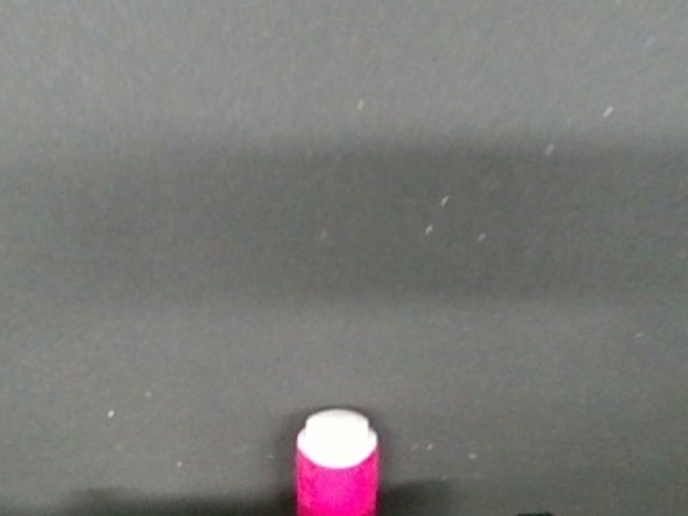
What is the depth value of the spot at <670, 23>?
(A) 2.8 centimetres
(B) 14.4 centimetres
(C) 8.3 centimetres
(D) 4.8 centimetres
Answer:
B
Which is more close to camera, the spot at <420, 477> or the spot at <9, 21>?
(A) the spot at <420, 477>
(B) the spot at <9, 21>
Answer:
B
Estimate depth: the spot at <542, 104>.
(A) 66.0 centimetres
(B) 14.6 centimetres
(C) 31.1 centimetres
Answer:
B
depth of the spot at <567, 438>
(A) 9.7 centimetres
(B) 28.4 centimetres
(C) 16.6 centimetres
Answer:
C
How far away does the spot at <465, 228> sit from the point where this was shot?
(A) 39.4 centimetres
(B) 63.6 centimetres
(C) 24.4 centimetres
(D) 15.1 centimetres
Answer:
D
